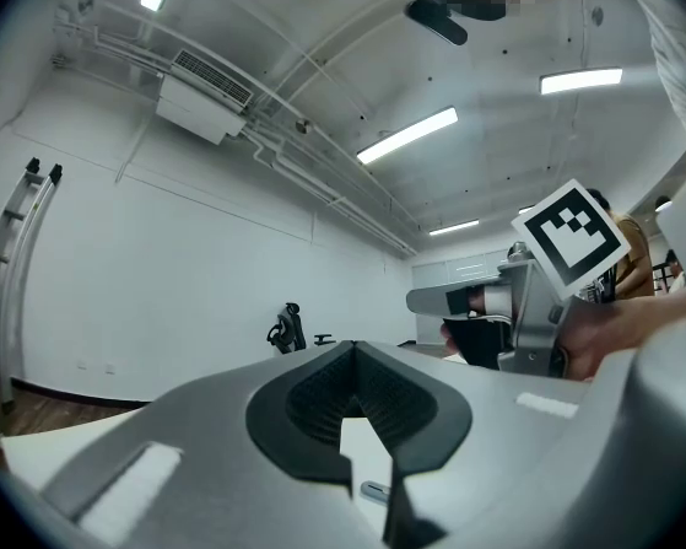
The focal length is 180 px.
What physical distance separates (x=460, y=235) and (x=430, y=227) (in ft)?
9.34

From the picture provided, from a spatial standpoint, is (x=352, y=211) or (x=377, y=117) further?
(x=352, y=211)

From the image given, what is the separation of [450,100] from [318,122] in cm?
579.1

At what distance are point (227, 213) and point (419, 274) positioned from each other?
15.50m

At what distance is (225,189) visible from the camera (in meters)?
5.98

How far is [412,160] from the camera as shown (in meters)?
8.79

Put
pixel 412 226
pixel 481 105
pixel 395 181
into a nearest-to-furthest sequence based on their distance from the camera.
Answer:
pixel 481 105, pixel 395 181, pixel 412 226

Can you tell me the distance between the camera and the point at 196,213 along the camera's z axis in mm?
5190

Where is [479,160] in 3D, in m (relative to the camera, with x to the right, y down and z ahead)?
(7.979, -6.711, 8.103)

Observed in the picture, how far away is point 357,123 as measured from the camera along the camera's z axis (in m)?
6.69

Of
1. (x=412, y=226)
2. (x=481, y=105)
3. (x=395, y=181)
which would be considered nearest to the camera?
(x=481, y=105)

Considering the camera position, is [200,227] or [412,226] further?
[412,226]

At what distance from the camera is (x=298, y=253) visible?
828.4 centimetres

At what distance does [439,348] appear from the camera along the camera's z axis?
13.09m

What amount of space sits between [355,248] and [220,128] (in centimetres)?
910.0

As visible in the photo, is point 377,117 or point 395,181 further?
point 395,181

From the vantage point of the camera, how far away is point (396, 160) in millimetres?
8892

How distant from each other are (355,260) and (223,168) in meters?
8.28

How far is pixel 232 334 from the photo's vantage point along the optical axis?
565.3 cm

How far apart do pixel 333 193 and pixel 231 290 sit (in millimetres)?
5726

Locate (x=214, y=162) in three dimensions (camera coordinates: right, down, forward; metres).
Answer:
(-4.969, -4.102, 5.625)

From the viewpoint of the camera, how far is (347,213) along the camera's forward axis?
9481 millimetres

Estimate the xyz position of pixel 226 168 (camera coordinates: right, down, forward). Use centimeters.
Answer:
(-462.7, -400.7, 601.2)
